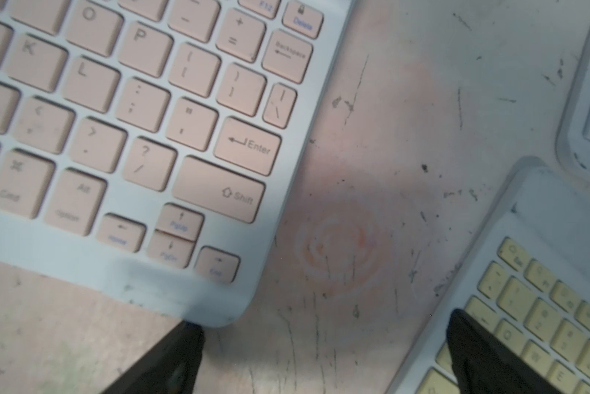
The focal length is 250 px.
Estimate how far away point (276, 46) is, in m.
0.092
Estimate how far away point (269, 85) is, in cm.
9.2
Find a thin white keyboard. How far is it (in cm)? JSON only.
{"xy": [147, 65], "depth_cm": 8.6}
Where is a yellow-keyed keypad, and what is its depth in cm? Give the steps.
Pixel: (543, 318)
Opposite edges: (534, 334), (551, 306)
Size in the image = √((551 − 534)² + (334 − 306)²) = 33 px
Physical size ≈ 1.4 cm
Distance from the camera = focal length × physical size / size in the image = 250 × 1.4 / 33 = 10.6 cm
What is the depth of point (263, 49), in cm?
9.1
